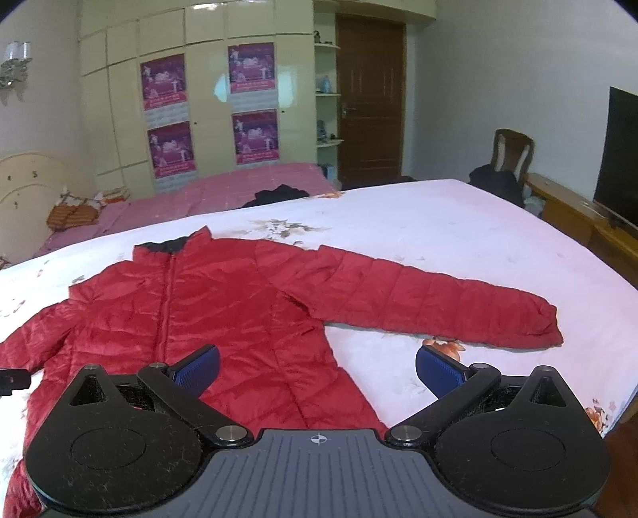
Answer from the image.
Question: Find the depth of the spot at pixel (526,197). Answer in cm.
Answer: 164.8 centimeters

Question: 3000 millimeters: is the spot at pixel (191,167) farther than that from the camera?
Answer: no

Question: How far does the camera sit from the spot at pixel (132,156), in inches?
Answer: 76.5 inches

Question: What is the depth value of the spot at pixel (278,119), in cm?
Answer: 220.1 centimeters

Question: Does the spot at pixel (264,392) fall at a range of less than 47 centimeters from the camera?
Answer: yes

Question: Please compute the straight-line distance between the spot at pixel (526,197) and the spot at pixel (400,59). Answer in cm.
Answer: 207.4 centimeters

